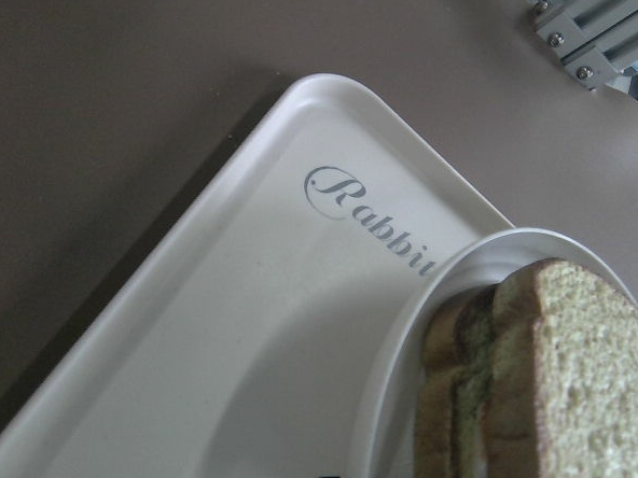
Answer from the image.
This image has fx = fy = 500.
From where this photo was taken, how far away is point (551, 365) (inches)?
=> 5.6
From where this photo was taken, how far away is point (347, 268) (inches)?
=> 8.2
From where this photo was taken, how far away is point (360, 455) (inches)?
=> 5.9
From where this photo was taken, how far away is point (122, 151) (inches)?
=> 6.9
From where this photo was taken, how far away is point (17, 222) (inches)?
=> 6.0
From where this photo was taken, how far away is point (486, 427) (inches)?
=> 5.6
